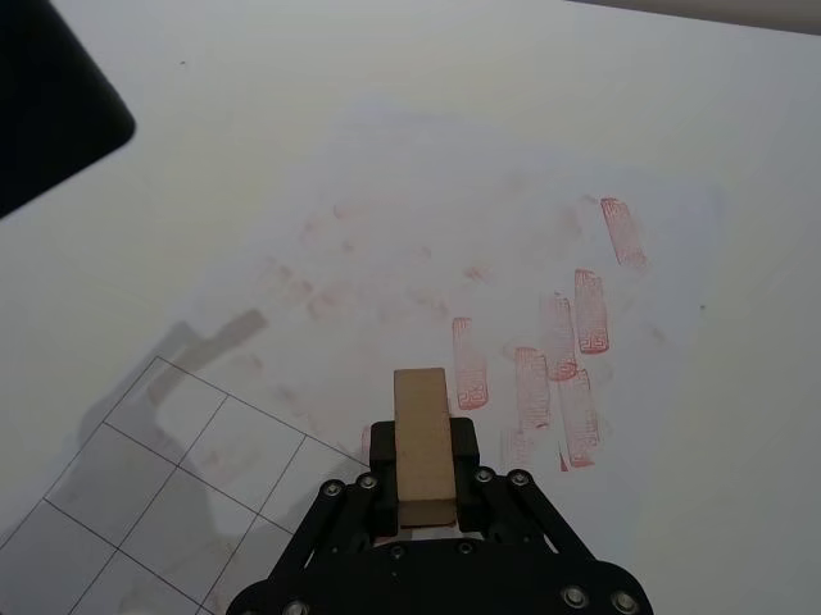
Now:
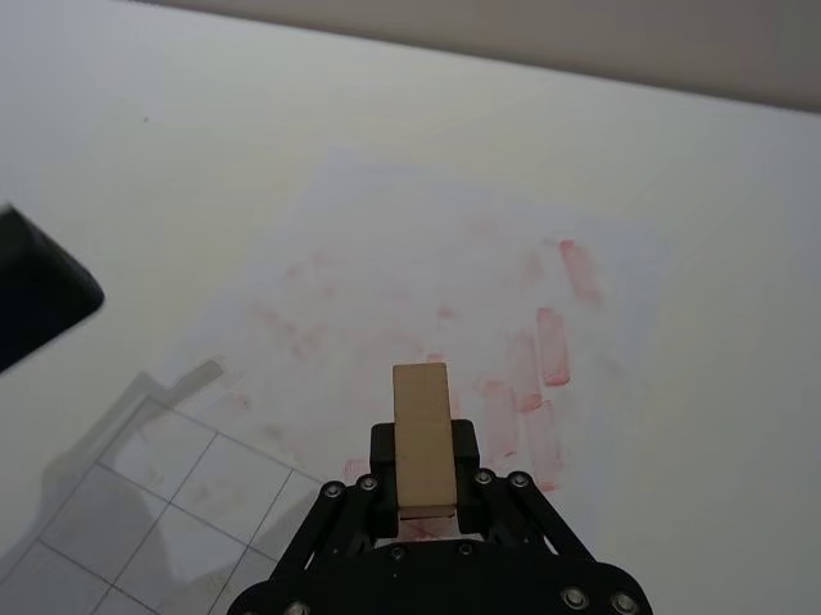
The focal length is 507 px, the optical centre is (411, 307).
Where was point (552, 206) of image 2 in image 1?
[592, 161]
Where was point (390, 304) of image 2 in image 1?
[413, 262]
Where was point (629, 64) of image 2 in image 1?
out of view
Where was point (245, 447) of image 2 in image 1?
[257, 410]
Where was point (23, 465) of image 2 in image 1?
[30, 422]
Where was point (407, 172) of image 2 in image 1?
[434, 123]
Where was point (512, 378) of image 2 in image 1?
[545, 344]
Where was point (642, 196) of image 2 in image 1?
[692, 150]
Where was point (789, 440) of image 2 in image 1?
out of view
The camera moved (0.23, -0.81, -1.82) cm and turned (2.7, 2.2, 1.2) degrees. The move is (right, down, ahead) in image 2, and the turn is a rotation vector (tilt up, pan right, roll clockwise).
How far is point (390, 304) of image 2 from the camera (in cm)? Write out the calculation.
In image 1: (413, 262)
Lens distortion: small
Corrected for the turn = (413, 262) rotated by (-2.7, -2.2, -1.2) degrees = (393, 286)
Shift in y = 286 - 304 = -18 px
Pixels from centre = 286 - 307 = -21 px
Depth = (focal length · move down - pixels from centre · move ahead) / shift = (507 · (-0.81) - (-21) · (-1.82)) / (-18) = (-410.67 - 38.22) / (-18) = -448.89 / (-18) = 24.9 cm
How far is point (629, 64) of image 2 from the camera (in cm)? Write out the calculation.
In image 1: out of view, so can't triangulate
Depth ≈ 33.1 cm
